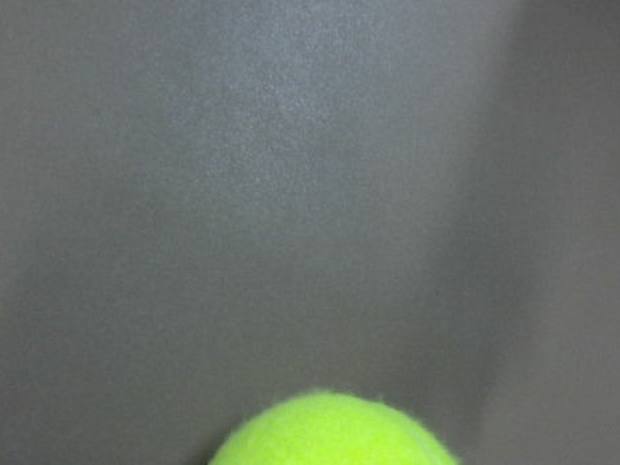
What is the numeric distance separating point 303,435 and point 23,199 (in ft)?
0.32

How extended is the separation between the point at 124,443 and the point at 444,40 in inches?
6.38

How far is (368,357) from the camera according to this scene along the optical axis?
0.622ft

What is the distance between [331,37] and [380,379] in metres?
0.11

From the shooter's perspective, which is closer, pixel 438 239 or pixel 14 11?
pixel 14 11

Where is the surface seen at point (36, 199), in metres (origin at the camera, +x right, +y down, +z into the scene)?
(-0.075, -0.009, 0.168)

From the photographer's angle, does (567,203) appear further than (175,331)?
Yes

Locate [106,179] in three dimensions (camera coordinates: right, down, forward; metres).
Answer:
(-0.058, -0.015, 0.174)

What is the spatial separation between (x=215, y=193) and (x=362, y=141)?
0.05 meters

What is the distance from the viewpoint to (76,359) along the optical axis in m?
0.17

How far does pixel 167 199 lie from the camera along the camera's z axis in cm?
17.8

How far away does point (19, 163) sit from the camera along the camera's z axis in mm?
168

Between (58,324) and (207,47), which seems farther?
(207,47)

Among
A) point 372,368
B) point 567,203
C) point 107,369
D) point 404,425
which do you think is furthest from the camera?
point 567,203

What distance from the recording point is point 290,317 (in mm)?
184

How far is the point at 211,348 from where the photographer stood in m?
0.18

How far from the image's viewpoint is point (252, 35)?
191 millimetres

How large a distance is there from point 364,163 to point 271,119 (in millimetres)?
33

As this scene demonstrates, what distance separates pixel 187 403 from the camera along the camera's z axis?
173 mm

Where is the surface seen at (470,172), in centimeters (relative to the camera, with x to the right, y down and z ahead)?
(5.4, -2.0, 20.8)

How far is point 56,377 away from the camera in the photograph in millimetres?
164

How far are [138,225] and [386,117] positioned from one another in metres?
0.09

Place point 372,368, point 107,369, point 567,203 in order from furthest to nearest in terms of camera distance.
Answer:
point 567,203, point 372,368, point 107,369
